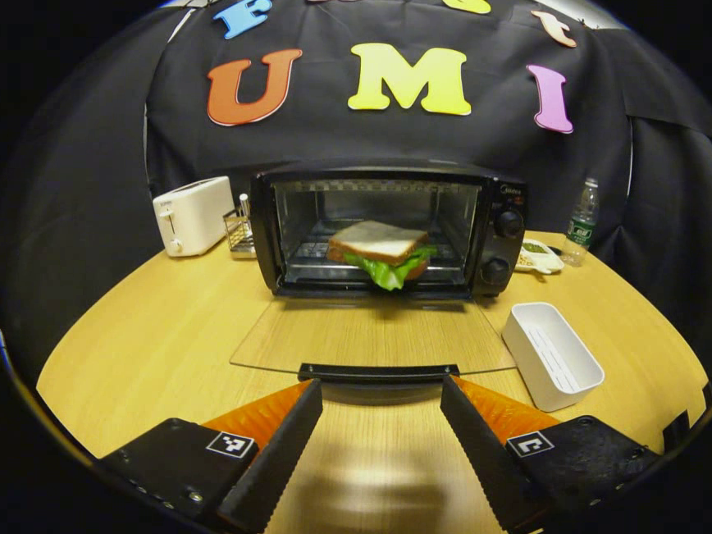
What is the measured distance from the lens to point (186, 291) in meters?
0.372

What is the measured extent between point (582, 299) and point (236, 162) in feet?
2.752

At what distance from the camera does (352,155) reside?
22.99 inches

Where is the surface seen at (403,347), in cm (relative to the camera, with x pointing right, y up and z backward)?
(5.1, -10.0, -27.2)

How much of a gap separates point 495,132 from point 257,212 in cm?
62.3

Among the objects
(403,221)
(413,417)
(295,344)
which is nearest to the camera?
(413,417)

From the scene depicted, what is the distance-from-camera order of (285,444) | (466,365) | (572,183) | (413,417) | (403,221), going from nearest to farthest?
(285,444) → (413,417) → (466,365) → (403,221) → (572,183)

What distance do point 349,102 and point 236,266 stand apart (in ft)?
1.647

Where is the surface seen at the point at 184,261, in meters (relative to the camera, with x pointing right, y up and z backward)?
(-0.363, 0.016, -0.464)

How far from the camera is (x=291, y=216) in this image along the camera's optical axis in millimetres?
354

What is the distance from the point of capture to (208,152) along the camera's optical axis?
22.93 inches

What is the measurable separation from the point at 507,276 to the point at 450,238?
11.6cm

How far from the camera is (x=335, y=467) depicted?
14.7 centimetres

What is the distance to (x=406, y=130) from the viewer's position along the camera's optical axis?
0.550 metres

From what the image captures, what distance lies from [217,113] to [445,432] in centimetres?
87.4

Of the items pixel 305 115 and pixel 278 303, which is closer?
pixel 278 303

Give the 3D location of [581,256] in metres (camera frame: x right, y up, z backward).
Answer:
(0.456, 0.029, -0.384)

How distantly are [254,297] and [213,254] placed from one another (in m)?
0.207

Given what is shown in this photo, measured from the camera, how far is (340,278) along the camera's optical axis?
343mm

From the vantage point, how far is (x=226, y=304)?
0.348 metres

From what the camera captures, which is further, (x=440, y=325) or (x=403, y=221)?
(x=403, y=221)

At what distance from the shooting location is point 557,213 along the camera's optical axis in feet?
2.017

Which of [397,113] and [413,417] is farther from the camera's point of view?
[397,113]
